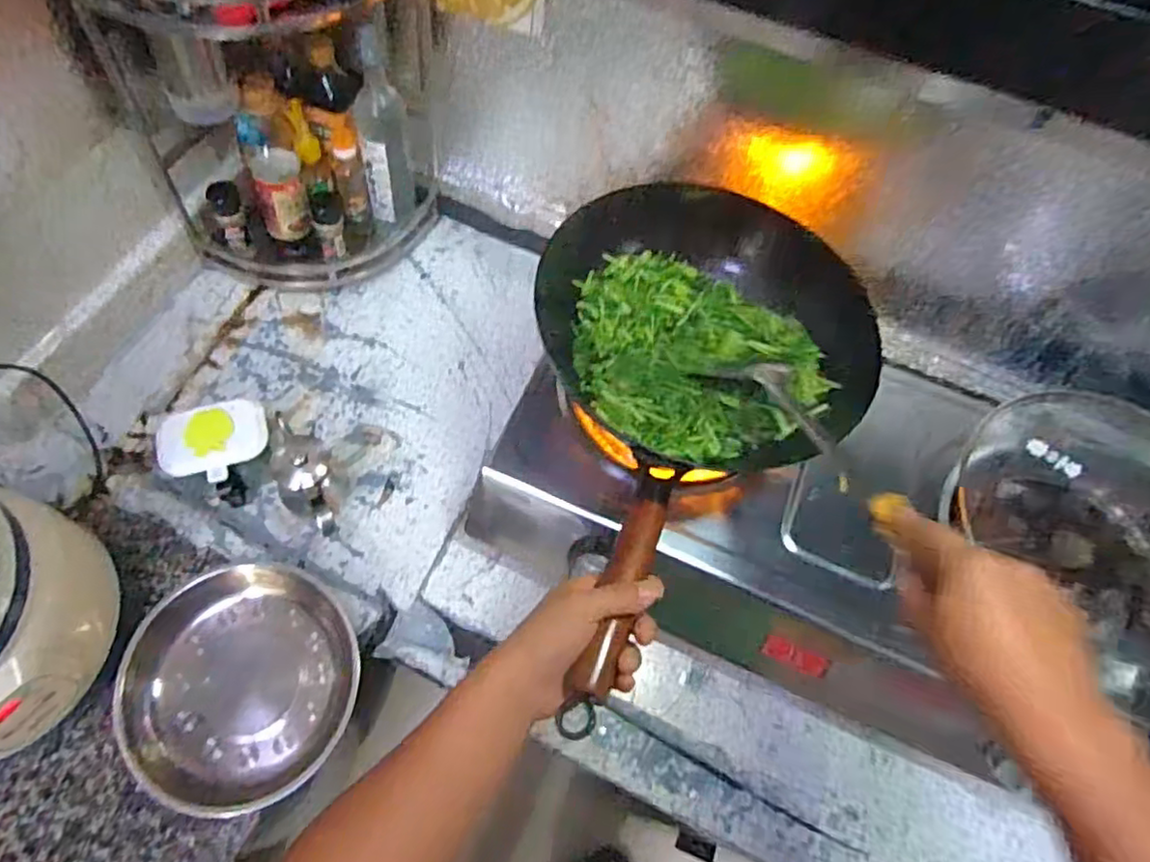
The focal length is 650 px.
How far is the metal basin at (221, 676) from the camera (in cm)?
64.5
